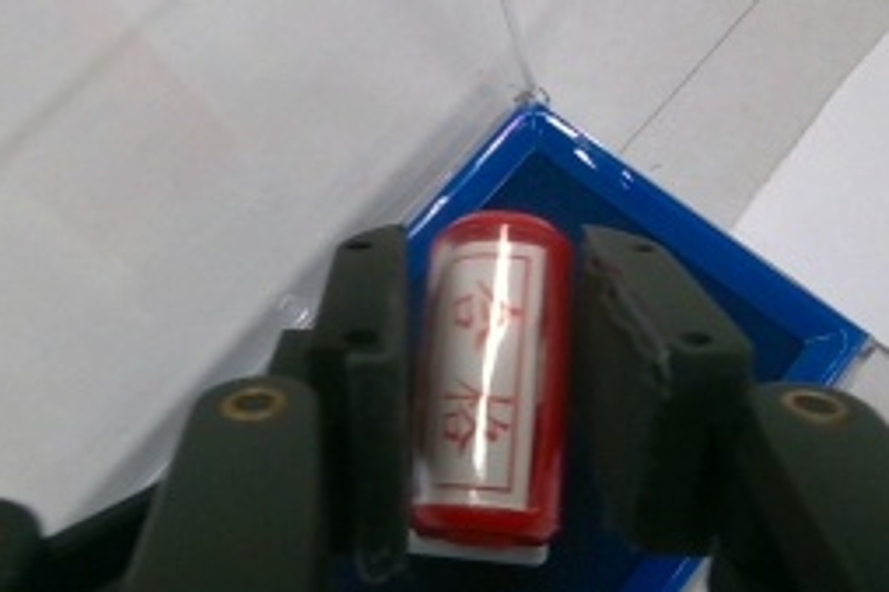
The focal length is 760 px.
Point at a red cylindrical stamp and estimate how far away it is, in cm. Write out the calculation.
Position in the image: (495, 345)
Edges: (486, 548), (498, 212)
Size in pixels = sqrt((498 - 486)^2 + (548 - 212)^2) = 336 px
True size: about 4.7 cm
Distance = focal length * true size / size in pixels = 760 * 4.7 / 336 = 10.6 cm
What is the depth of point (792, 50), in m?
0.179
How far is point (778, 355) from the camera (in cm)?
14.3
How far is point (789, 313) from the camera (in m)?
0.144
